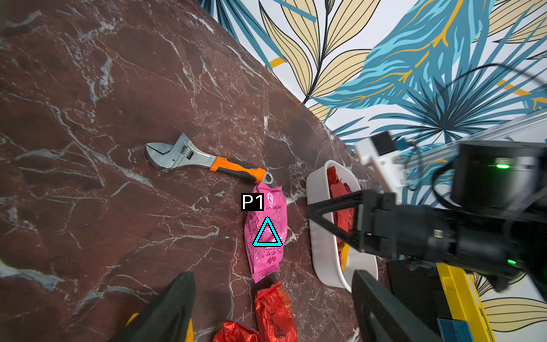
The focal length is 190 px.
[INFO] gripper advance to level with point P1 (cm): 15
